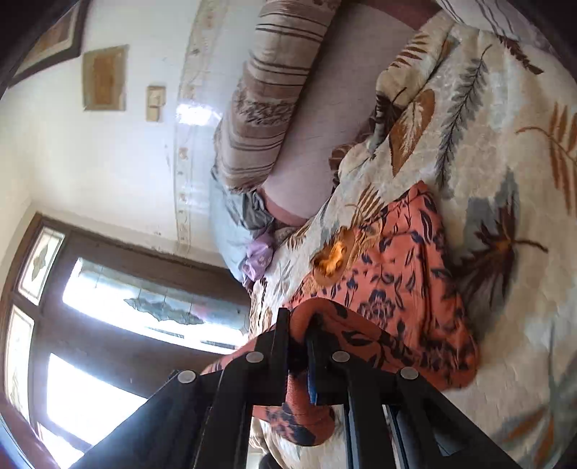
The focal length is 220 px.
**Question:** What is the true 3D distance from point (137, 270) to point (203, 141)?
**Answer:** ~40.1 inches

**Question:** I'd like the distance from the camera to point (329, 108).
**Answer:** ~15.8 inches

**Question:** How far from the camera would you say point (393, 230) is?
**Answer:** ~11.5 inches

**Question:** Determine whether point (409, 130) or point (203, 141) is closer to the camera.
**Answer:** point (409, 130)

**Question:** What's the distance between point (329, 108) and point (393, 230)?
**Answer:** ~12.2 inches

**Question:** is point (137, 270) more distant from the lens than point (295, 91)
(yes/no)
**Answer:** yes

